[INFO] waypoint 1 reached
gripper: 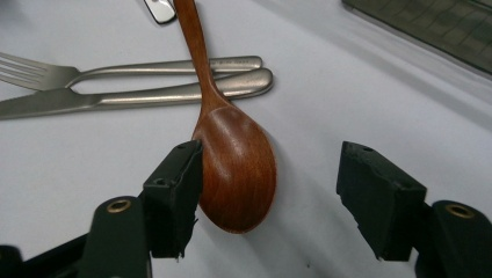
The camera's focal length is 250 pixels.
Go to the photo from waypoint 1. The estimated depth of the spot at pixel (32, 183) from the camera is 0.141m.
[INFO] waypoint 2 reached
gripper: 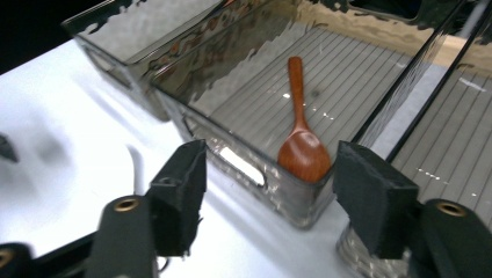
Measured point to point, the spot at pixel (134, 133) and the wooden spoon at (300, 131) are 0.177m apart.
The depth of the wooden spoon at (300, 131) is 0.224m.
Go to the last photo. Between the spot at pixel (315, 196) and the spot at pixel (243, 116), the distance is 0.146m.
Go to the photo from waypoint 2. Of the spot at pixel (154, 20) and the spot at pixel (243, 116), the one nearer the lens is the spot at pixel (243, 116).
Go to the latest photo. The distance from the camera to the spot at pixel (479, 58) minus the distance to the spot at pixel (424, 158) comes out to 0.044m.
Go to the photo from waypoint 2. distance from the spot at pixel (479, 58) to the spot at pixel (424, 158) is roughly 0.137m
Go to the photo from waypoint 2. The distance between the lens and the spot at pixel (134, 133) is 0.273m.
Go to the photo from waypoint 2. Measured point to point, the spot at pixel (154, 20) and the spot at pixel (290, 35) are 0.200m apart.
